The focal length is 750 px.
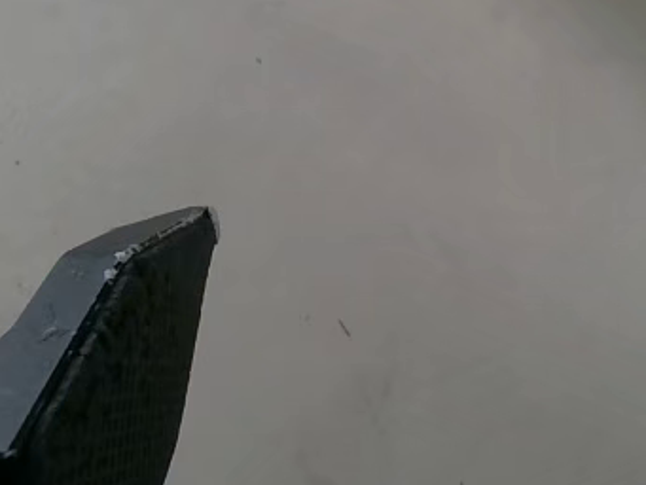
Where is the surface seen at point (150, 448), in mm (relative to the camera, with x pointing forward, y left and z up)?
(85, 18, -22)

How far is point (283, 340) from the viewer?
0.397 feet

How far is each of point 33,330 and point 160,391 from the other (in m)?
0.02

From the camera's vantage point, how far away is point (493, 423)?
0.13 meters

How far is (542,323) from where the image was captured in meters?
0.14

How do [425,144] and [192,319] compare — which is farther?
[425,144]

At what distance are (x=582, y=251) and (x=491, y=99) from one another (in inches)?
1.44

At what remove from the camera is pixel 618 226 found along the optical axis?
149 millimetres

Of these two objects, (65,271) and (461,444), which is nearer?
(65,271)

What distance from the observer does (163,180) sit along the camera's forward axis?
0.420 feet

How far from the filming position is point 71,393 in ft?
0.21

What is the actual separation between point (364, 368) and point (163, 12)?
0.07 meters

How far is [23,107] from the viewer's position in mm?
127

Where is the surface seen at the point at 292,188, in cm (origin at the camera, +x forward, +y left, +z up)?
(13.3, 0.5, 1.0)

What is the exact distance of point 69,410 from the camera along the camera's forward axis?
6.5 centimetres

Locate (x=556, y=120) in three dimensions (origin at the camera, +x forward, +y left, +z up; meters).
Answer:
(0.155, -0.050, 0.026)

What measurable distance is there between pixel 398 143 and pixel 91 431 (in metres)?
0.09

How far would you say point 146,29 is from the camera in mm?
138

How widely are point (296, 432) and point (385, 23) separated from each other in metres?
0.08
